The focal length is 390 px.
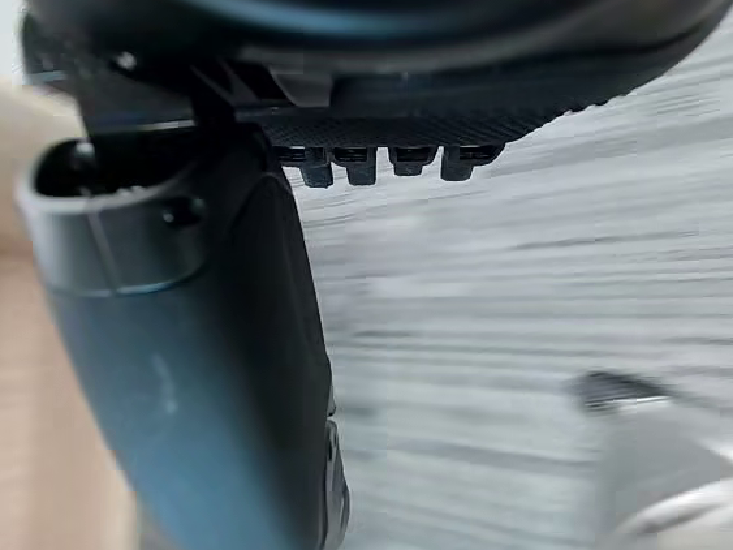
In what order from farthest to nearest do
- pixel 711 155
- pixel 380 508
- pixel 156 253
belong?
pixel 380 508 > pixel 711 155 > pixel 156 253

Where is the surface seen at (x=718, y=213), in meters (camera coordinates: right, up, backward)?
(0.423, 0.074, -0.441)

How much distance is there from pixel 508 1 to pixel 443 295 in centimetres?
58.9

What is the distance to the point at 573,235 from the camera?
524 mm

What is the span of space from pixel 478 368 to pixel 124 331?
57.9cm

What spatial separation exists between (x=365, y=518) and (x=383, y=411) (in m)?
0.17

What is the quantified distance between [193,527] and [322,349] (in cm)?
3.4

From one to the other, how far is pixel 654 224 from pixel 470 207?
245mm

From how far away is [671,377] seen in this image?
1.479ft

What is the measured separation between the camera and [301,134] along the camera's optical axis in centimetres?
7.3

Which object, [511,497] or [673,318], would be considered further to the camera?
[511,497]

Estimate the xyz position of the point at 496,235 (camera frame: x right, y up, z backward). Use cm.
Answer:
(19.7, 6.0, -58.1)

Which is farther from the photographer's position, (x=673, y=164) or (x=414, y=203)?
(x=414, y=203)

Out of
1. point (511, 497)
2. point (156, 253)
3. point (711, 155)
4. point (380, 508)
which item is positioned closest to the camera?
point (156, 253)

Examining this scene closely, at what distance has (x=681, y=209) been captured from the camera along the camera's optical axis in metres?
0.46

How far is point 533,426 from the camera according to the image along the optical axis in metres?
0.53

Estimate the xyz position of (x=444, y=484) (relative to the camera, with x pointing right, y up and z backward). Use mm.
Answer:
(117, -313, -588)

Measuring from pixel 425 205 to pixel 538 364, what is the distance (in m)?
0.30

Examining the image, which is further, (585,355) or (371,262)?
(371,262)

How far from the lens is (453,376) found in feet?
1.96

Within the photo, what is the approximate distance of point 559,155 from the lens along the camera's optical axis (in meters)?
0.54

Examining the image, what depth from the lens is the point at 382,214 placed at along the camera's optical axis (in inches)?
27.17

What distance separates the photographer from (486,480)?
0.56m
